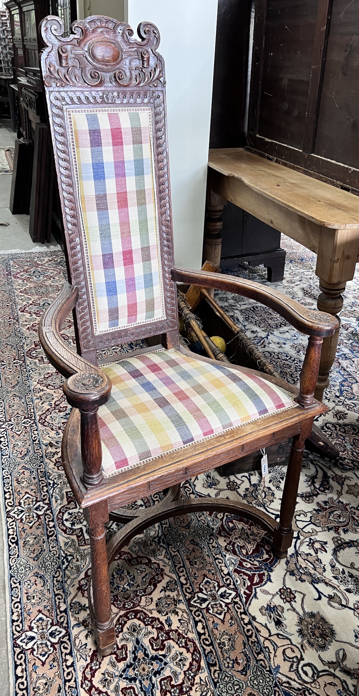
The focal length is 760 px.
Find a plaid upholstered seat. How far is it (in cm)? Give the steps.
Pixel: (177, 406)
Opposite edges: (100, 421), (284, 390)
Span in pixels = sqrt((284 - 100)^2 + (421 - 390)^2) = 187 px
Physical span: about 41.8 cm
Distance from the camera = focal length * physical span / span in pixels = 760 * 41.8 / 187 = 169.9 cm
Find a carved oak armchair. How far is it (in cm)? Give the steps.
Pixel: (136, 299)
Opposite edges: (92, 16), (112, 645)
Span in pixels = sqrt((112 - 92)^2 + (645 - 16)^2) = 629 px
Physical span: about 145.9 cm
Distance from the camera = focal length * physical span / span in pixels = 760 * 145.9 / 629 = 176.3 cm
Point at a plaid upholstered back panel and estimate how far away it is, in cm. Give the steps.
Pixel: (117, 214)
Opposite edges: (108, 108), (129, 325)
Span in pixels = sqrt((129 - 108)^2 + (325 - 108)^2) = 218 px
Physical span: about 52.4 cm
Distance from the camera = focal length * physical span / span in pixels = 760 * 52.4 / 218 = 182.7 cm
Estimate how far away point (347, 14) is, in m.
2.349
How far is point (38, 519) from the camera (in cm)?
207.0
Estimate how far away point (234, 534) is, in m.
2.032
